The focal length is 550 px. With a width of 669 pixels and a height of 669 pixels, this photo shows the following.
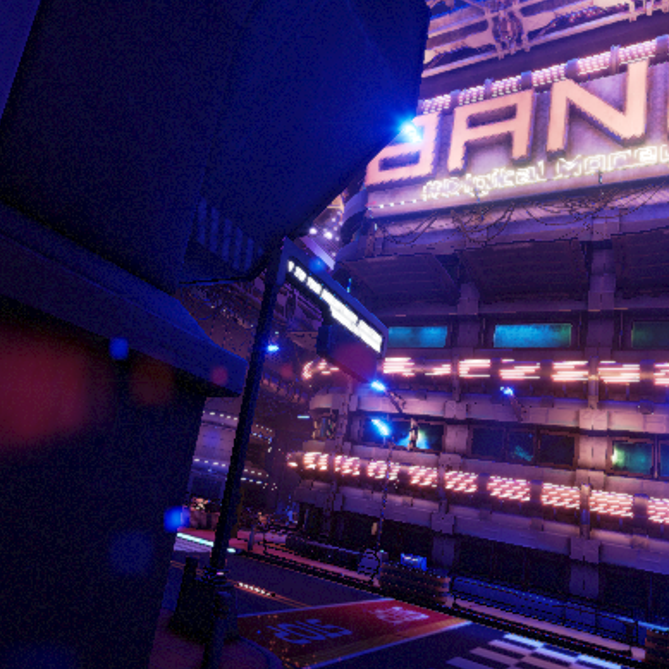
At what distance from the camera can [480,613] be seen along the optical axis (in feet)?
58.2

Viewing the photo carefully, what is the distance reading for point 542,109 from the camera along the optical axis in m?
26.2

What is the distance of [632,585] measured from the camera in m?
20.2

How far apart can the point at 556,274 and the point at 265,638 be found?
59.1ft

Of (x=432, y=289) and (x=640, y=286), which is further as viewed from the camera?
(x=432, y=289)

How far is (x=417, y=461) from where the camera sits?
2420 centimetres

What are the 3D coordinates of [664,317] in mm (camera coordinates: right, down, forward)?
(12097, -510, 22661)

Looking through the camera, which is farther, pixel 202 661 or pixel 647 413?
pixel 647 413

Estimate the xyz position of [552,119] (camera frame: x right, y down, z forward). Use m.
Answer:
(8.78, -8.77, 25.05)

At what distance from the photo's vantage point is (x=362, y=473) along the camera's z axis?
954 inches

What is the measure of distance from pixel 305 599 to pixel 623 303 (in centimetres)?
1651

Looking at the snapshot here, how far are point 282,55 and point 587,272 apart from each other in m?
16.7

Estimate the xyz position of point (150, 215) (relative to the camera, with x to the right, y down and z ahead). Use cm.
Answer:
(-210, -133, 609)

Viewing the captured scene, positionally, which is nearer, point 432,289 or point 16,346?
point 16,346

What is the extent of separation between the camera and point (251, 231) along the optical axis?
1194cm

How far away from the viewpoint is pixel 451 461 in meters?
23.4

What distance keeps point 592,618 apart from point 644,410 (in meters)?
7.47

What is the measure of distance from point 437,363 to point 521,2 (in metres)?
15.1

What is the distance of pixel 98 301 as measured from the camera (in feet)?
15.1

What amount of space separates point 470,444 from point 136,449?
2054 centimetres

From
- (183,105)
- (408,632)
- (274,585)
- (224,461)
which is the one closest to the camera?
(183,105)

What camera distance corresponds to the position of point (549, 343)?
24.3 meters

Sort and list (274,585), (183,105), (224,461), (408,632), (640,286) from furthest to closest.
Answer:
(224,461) > (640,286) > (274,585) > (408,632) > (183,105)
